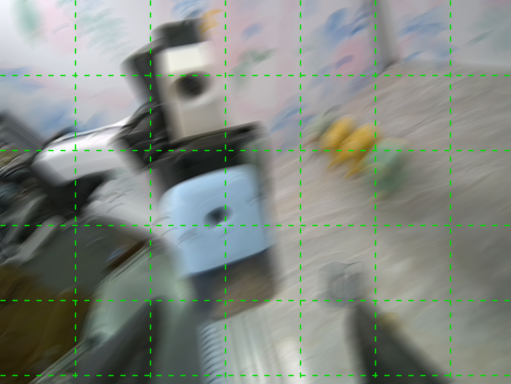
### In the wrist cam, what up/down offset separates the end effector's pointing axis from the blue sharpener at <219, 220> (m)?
0.013 up

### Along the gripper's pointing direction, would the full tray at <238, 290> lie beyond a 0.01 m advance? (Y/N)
Y

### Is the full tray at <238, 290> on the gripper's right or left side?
left

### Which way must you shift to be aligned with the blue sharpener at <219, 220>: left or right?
left

